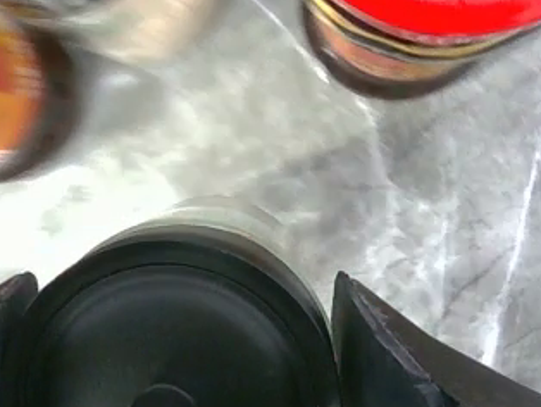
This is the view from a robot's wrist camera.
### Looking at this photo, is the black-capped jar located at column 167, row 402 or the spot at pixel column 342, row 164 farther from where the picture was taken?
the spot at pixel column 342, row 164

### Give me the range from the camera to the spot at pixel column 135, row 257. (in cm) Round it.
12 cm

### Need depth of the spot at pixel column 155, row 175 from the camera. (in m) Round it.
0.26 m

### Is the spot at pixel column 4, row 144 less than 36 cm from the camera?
yes

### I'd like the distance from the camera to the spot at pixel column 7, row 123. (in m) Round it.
0.21 m

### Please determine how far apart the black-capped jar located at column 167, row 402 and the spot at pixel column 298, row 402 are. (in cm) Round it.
2 cm

